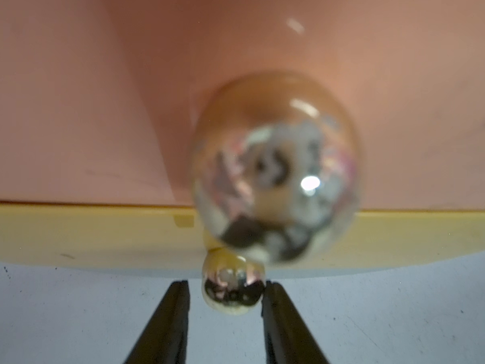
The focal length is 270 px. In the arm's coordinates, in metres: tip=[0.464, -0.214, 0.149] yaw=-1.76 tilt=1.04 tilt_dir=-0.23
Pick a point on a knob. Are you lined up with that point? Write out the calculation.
Knob: at (279, 185)
Going straight down, the gripper lands at: (224, 296)
Gap right in the picture ≈ 0.006 m
Gap up in the picture ≈ 0.012 m
Picture right, in the arm's axes = (cos(yaw), sin(yaw)) = (cos(-1.76), sin(-1.76)) = (-0.188, -0.982)
Picture up, in the arm's axes = (-sin(yaw), cos(yaw)) = (0.982, -0.188)
Move = gap right × picture right + gap up × picture up = 0.006 × (-0.188, -0.982) + 0.012 × (0.982, -0.188) = (0.011, -0.008) m
New position = tip + move = (0.464, -0.214) + (0.011, -0.008) = (0.475, -0.222) m
Length of the move = √(0.011² + (-0.008)²) = 0.014 m
Lined up (within 0.02 m)? 0.014 < 0.02, so yes
